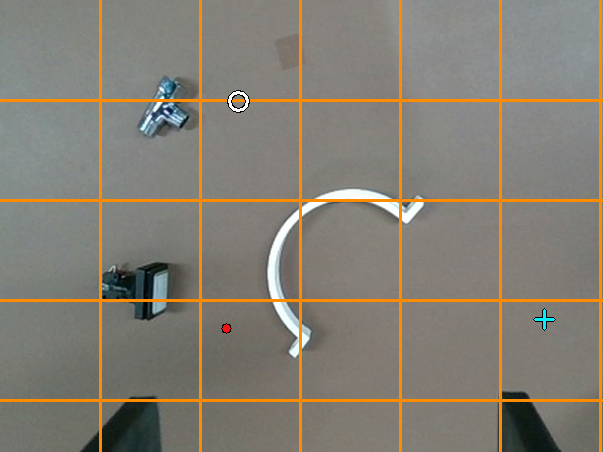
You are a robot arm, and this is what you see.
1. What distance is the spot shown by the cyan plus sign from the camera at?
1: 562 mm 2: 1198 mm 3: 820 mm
1
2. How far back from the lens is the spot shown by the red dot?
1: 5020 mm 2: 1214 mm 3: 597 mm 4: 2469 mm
3
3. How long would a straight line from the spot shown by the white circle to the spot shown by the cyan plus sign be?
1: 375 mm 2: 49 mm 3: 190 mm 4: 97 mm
1
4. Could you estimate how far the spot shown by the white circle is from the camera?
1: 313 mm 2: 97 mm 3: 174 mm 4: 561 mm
4
